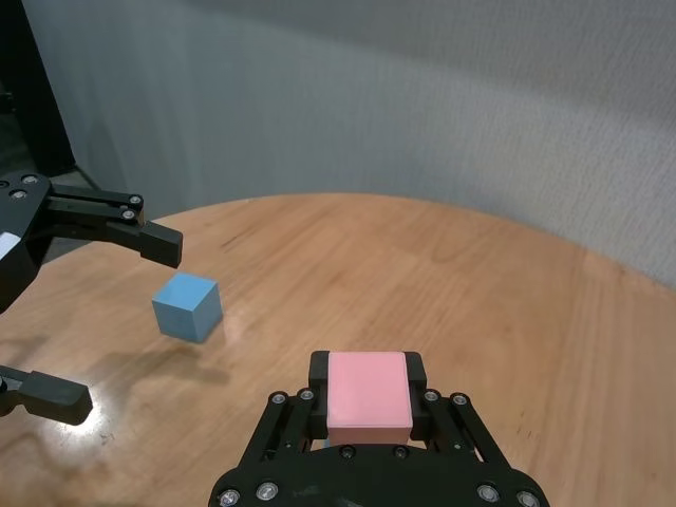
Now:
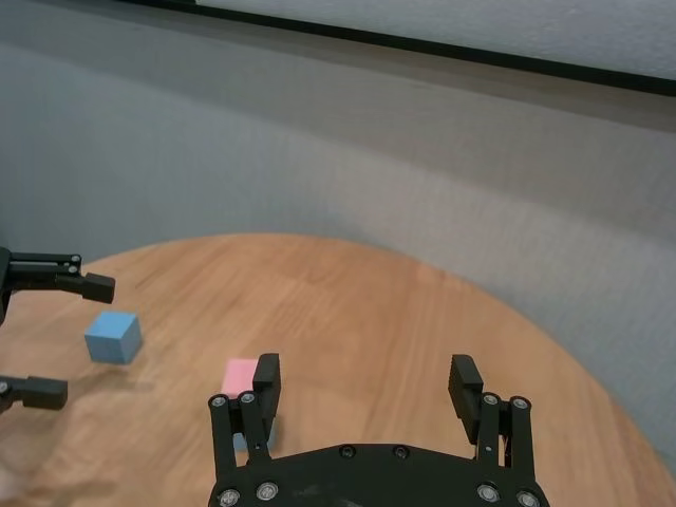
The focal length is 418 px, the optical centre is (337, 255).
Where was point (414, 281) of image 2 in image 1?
[579, 275]
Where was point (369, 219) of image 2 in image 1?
[516, 186]
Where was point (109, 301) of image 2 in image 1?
[174, 263]
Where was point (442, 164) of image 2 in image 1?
[651, 108]
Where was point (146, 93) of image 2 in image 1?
[256, 31]
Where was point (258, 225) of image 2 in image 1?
[368, 188]
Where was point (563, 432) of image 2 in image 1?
out of view
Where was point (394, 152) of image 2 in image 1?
[571, 93]
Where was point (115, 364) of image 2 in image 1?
[187, 341]
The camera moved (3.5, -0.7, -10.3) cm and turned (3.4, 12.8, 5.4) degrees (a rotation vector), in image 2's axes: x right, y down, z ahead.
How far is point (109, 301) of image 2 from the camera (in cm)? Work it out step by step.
In image 1: (174, 263)
Lens distortion: small
With the camera's turn undone = (174, 263) rotated by (-3.4, -12.8, -5.4) degrees = (56, 313)
Parallax in x = 56 - 109 = -53 px
Pixels from centre = 56 - 337 = -281 px
Depth = (focal length × move right - pixels from centre × move ahead) / parallax = (418 × 3.5 - (-281) × (-10.3)) / (-53) = (1463 - 2894.3) / (-53) = -1431.3 / (-53) = 27.0 cm
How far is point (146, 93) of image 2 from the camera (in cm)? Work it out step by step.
In image 1: (256, 31)
Lens distortion: small
With the camera's turn undone = (256, 31) rotated by (-3.4, -12.8, -5.4) degrees = (136, 60)
Parallax in y = 60 - 93 = -33 px
Pixels from centre = 60 - 255 = -195 px
Depth = (focal length × move down - pixels from centre × move ahead) / parallax = (418 × (-0.7) - (-195) × (-10.3)) / (-33) = (-292.6 - 2008.5) / (-33) = -2301.1 / (-33) = 69.7 cm
